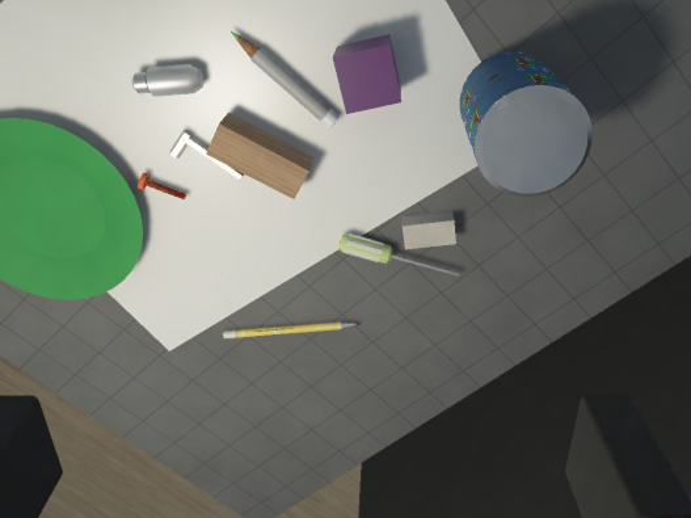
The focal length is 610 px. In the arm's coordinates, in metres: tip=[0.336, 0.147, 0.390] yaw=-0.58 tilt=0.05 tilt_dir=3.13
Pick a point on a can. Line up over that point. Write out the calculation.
Can: pixel (523, 125)
Spot straight below the gripper: (370, 56)
Error right in the image ≈ 0.098 m
Error up in the image ≈ -0.027 m
Image right, in the arm's axes = (cos(yaw), sin(yaw)) = (cos(-0.58), sin(-0.58)) = (0.836, -0.548)
Image up, in the arm's axes = (-sin(yaw), cos(yaw)) = (0.548, 0.836)
Move = error right × image right + error up × image up = 0.098 × (0.836, -0.548) + (-0.027) × (0.548, 0.836) = (0.067, -0.076) m
Goal = tip + move = (0.336, 0.147) + (0.067, -0.076) = (0.403, 0.071) m
Length of the move = √(0.067² + (-0.076)²) = 0.101 m
Lined up before moving (within 0.02 m)? 0.101 ≥ 0.02, so no
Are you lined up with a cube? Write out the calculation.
Cube: pixel (367, 74)
Spot straight below the gripper: (370, 56)
Error right in the image ≈ -0.002 m
Error up in the image ≈ -0.012 m
Image right, in the arm's axes = (cos(yaw), sin(yaw)) = (cos(-0.58), sin(-0.58)) = (0.836, -0.548)
Image up, in the arm's axes = (-sin(yaw), cos(yaw)) = (0.548, 0.836)
Move = error right × image right + error up × image up = -0.002 × (0.836, -0.548) + (-0.012) × (0.548, 0.836) = (-0.008, -0.009) m
Goal = tip + move = (0.336, 0.147) + (-0.008, -0.009) = (0.328, 0.138) m
Length of the move = √((-0.008)² + (-0.009)²) = 0.012 m
Lined up (within 0.02 m)? 0.012 < 0.02, so yes
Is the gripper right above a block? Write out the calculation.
Block: pixel (260, 155)
Spot straight below the gripper: (370, 56)
Error right in the image ≈ -0.087 m
Error up in the image ≈ -0.077 m
Image right, in the arm's axes = (cos(yaw), sin(yaw)) = (cos(-0.58), sin(-0.58)) = (0.836, -0.548)
Image up, in the arm's axes = (-sin(yaw), cos(yaw)) = (0.548, 0.836)
Move = error right × image right + error up × image up = -0.087 × (0.836, -0.548) + (-0.077) × (0.548, 0.836) = (-0.115, -0.017) m
Goal = tip + move = (0.336, 0.147) + (-0.115, -0.017) = (0.221, 0.130) m
Length of the move = √((-0.115)² + (-0.017)²) = 0.116 m
Lined up (within 0.02 m)? 0.116 ≥ 0.02, so no
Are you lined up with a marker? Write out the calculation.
Marker: pixel (287, 81)
Spot straight below the gripper: (370, 56)
Error right in the image ≈ -0.064 m
Error up in the image ≈ -0.024 m
Image right, in the arm's axes = (cos(yaw), sin(yaw)) = (cos(-0.58), sin(-0.58)) = (0.836, -0.548)
Image up, in the arm's axes = (-sin(yaw), cos(yaw)) = (0.548, 0.836)
Move = error right × image right + error up × image up = -0.064 × (0.836, -0.548) + (-0.024) × (0.548, 0.836) = (-0.067, 0.015) m
Goal = tip + move = (0.336, 0.147) + (-0.067, 0.015) = (0.269, 0.162) m
Length of the move = √((-0.067)² + 0.015²) = 0.069 m
Lined up (within 0.02 m)? 0.069 ≥ 0.02, so no
